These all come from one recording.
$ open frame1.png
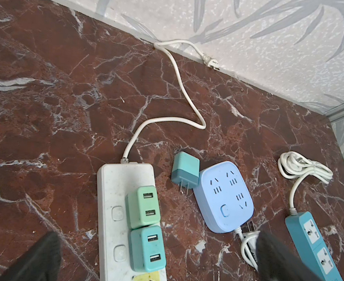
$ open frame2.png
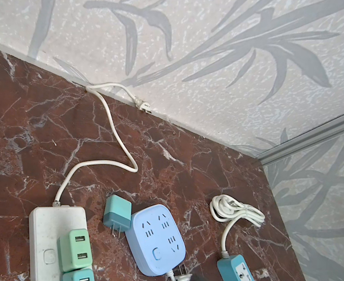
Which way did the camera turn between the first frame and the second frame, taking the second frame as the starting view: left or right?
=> Left
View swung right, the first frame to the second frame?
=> Yes
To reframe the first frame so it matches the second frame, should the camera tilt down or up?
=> Up
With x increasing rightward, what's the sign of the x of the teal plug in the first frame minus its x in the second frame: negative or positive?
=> Positive
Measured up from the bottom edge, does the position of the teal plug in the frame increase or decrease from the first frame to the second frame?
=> Decrease
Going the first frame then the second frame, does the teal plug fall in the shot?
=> Yes
